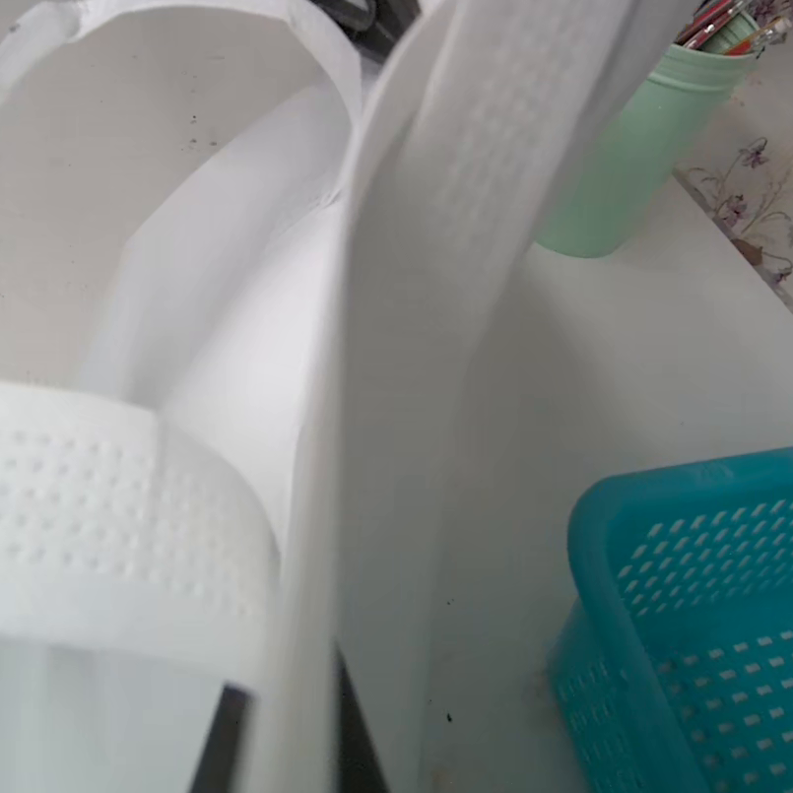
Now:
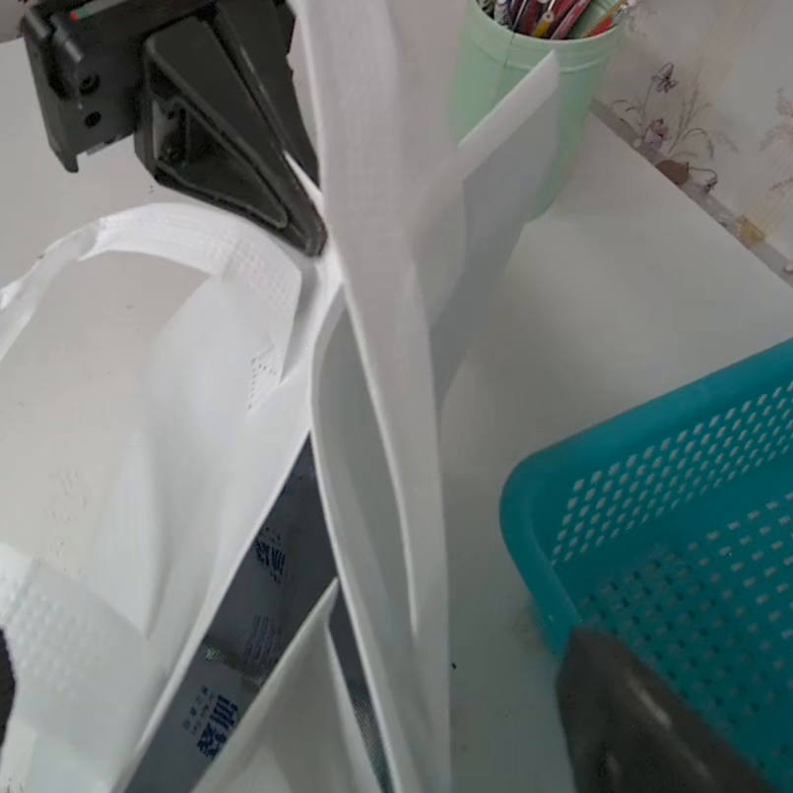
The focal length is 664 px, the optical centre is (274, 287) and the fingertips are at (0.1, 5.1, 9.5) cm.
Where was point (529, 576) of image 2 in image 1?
[593, 615]
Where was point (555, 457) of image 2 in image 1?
[640, 485]
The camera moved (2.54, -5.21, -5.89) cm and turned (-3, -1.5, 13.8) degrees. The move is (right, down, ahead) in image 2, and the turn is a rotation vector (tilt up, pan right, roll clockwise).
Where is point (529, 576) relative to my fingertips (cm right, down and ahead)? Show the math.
Same point in image 1: (593, 615)
Lens distortion: small
With the camera's turn undone = (593, 615) rotated by (3, 1.5, -13.8) degrees = (672, 491)
Shift in x = 672 - 529 = 143 px
Pixels from centre = 672 - 274 = 398 px
Depth = (focal length * move right - pixels from centre * move ahead) / shift = (664 * 2.54 - 398 * (-5.89)) / 143 = (1686.56 - (-2344.22)) / 143 = 4030.78 / 143 = 28.2 cm
Right of the camera: about 10.8 cm
Down from the camera: about 11.5 cm
From the fingertips = (right, down, depth) - fingertips = (10.8, 11.5, 28.2) - (0.1, 5.1, 9.5) = (10.7, 6.4, 18.7) cm
If I closed now, would that point be between the fingertips? no
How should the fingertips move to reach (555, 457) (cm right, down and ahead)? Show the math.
Same point in image 1: (640, 485)
Lens distortion: small
With the camera's turn undone = (640, 485) rotated by (3, 1.5, -13.8) degrees = (692, 356)
Shift in x = 692 - 555 = 137 px
Pixels from centre = 692 - 274 = 418 px
Depth = (focal length * move right - pixels from centre * move ahead) / shift = (664 * 2.54 - 418 * (-5.89)) / 137 = (1686.56 - (-2462.02)) / 137 = 4148.58 / 137 = 30.3 cm
Right of the camera: about 12.8 cm
Down from the camera: about 7.2 cm
From the fingertips = (right, down, depth) - fingertips = (12.8, 7.2, 30.3) - (0.1, 5.1, 9.5) = (12.7, 2.1, 20.8) cm
If I closed now, would that point be between the fingertips? no
